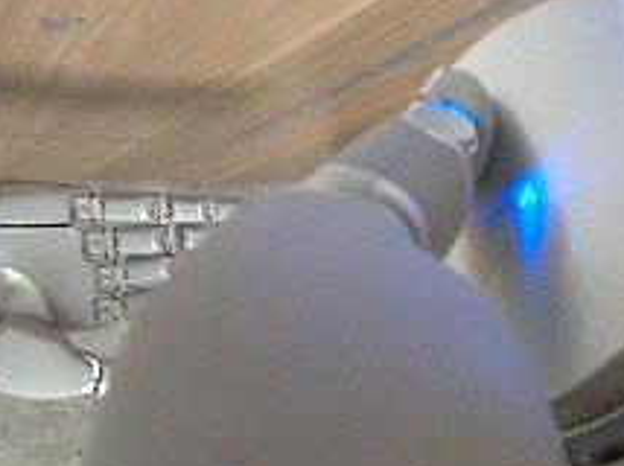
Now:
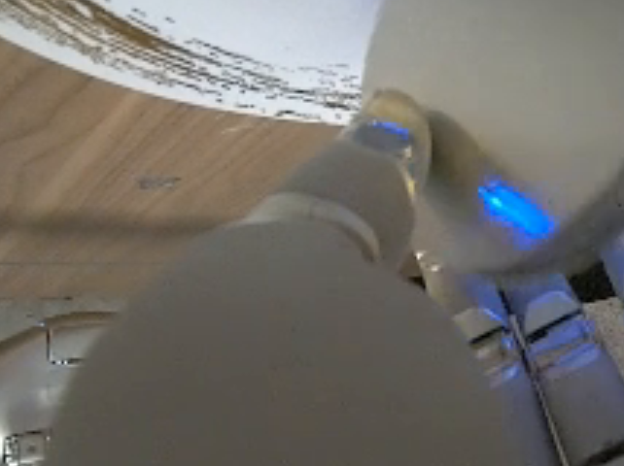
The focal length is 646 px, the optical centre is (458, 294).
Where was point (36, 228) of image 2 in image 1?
out of view
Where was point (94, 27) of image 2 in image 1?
out of view
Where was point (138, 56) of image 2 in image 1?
out of view
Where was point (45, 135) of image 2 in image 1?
out of view
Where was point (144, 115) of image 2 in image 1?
out of view
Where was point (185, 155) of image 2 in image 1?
out of view
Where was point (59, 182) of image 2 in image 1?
out of view
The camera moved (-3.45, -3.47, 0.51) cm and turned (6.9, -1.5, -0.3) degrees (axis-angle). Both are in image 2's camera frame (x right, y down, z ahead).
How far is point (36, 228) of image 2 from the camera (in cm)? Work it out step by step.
Match in image 1: out of view, so can't triangulate
Estimated depth ≈ 43.3 cm
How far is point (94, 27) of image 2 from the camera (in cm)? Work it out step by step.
Match in image 1: out of view, so can't triangulate
Estimated depth ≈ 18.9 cm
